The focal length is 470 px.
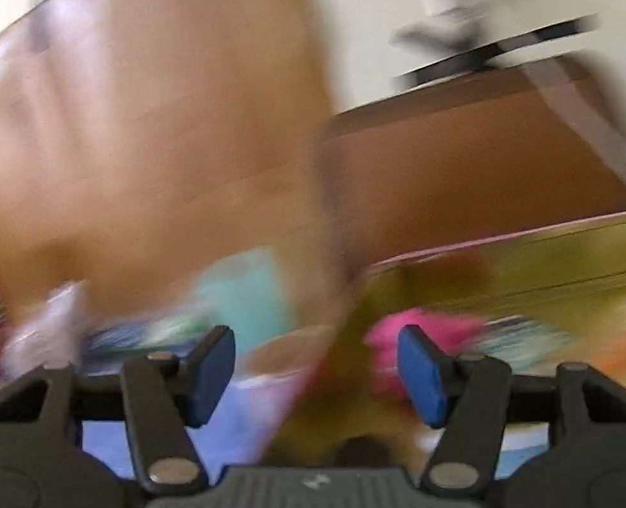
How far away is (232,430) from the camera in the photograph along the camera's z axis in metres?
0.37

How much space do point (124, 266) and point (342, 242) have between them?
1.153 feet

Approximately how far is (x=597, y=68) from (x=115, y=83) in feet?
2.14

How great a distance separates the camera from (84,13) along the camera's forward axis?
0.58 m

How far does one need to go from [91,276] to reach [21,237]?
17.2 cm

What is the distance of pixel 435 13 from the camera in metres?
0.47

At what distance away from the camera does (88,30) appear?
58.6cm

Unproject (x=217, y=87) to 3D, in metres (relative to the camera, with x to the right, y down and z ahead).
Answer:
(-0.124, -0.214, 0.574)

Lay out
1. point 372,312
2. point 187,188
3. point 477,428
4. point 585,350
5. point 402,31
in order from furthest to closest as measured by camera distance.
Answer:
point 187,188, point 402,31, point 372,312, point 585,350, point 477,428

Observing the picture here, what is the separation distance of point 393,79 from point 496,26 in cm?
14.7

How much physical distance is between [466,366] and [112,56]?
66.5 centimetres

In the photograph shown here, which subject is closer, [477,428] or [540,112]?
[477,428]

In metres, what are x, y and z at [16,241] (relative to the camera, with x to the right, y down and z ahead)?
(-0.541, -0.014, 0.739)

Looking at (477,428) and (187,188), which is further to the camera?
(187,188)

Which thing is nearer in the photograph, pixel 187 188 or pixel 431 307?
pixel 431 307

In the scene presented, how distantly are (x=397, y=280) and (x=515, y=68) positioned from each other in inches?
11.34

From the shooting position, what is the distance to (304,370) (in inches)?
12.89

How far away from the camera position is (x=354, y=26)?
527 millimetres

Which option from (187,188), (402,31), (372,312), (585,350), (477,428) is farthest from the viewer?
(187,188)

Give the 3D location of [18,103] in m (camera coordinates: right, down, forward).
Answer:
(-0.494, -0.244, 0.649)

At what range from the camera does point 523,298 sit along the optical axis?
42.7 cm

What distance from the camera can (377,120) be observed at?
1.737ft

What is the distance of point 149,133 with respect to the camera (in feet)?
2.01
